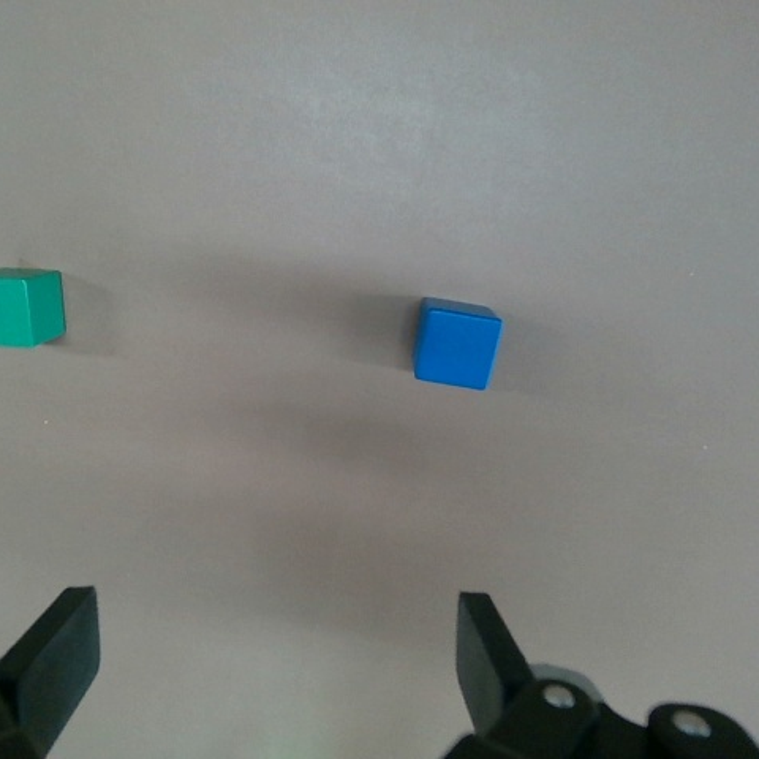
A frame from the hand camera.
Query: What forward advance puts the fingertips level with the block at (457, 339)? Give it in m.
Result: 0.245 m
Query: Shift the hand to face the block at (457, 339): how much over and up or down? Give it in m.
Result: right by 0.101 m; up by 0.060 m
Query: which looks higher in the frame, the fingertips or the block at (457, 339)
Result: the block at (457, 339)
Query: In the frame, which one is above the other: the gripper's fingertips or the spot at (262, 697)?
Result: the gripper's fingertips
